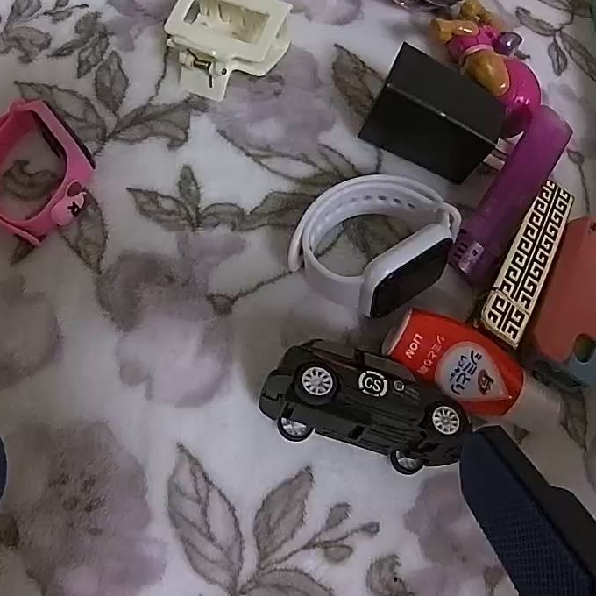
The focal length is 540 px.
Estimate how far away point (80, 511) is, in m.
0.18
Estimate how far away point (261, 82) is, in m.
0.24
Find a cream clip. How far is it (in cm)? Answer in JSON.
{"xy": [226, 36], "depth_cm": 23.2}
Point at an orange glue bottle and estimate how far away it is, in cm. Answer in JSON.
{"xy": [454, 366], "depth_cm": 17.3}
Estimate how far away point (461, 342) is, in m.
0.17
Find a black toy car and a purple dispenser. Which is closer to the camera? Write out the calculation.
Black toy car: at (364, 417), depth ≈ 16.1 cm
Purple dispenser: at (517, 181), depth ≈ 18.9 cm
Comparison: 16.1 < 18.9
Closer: black toy car
